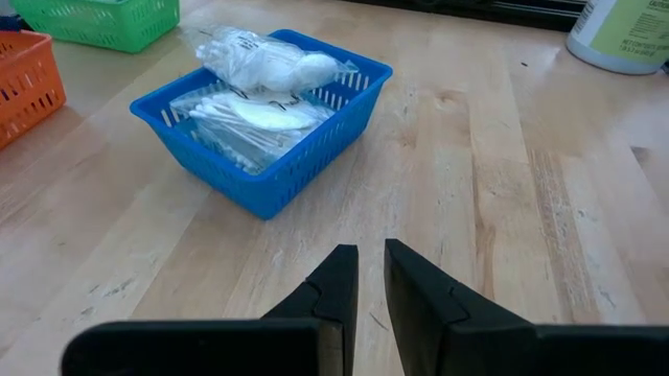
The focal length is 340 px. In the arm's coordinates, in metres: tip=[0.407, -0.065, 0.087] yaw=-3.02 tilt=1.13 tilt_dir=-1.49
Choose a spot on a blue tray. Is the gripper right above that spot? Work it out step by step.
Blue tray: at (261, 179)
Where the gripper would land: (342, 350)
Gap right in the picture ≈ -0.047 m
Gap up in the picture ≈ 0.065 m
Picture right, in the arm's axes = (cos(yaw), sin(yaw)) = (cos(-3.02), sin(-3.02)) = (-0.993, -0.121)
Picture up, in the arm's axes = (-sin(yaw), cos(yaw)) = (0.121, -0.993)
Move = gap right * picture right + gap up * picture up = -0.047 * (-0.993, -0.121) + 0.065 * (0.121, -0.993) = (0.055, -0.059) m
Target = tip + move = (0.407, -0.065) + (0.055, -0.059) = (0.462, -0.124) m
Distance to move = sqrt(0.055^2 + (-0.059)^2) = 0.081 m
Lined up (within 0.02 m)? 0.081 >= 0.02, so no
